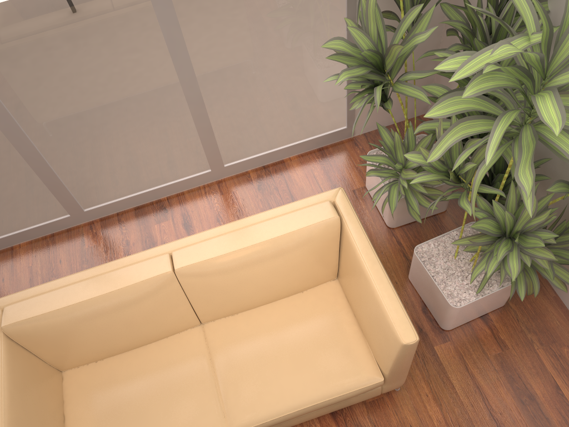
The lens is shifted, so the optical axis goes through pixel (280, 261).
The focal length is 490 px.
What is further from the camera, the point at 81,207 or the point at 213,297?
the point at 81,207

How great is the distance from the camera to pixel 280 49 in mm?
2840

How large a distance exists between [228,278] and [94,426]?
3.09 feet

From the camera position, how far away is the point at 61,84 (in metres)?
2.61

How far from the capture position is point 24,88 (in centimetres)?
256

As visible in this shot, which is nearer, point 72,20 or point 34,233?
point 72,20

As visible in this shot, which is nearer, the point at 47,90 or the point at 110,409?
the point at 110,409

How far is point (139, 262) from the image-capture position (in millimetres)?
2308

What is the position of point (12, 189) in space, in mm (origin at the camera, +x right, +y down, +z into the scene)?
(-1680, -446, 3069)

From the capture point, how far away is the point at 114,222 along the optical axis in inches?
137

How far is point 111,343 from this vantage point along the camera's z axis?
2.40 meters

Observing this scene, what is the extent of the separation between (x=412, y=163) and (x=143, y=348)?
5.47ft

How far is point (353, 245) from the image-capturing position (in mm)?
2241

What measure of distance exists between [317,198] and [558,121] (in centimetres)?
130

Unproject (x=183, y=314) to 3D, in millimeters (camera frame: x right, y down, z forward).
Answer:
(-482, 264, 2431)

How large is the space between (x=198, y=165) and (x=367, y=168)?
1153mm

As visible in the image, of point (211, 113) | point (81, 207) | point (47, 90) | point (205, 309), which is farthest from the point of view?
point (81, 207)

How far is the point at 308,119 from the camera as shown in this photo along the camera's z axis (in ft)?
11.0

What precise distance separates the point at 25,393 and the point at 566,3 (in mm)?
2402

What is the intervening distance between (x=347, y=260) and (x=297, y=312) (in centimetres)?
38

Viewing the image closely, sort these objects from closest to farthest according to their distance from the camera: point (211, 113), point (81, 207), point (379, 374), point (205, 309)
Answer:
point (379, 374)
point (205, 309)
point (211, 113)
point (81, 207)

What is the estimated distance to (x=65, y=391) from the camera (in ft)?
8.04

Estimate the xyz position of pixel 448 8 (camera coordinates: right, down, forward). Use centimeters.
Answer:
(81, -123, 238)
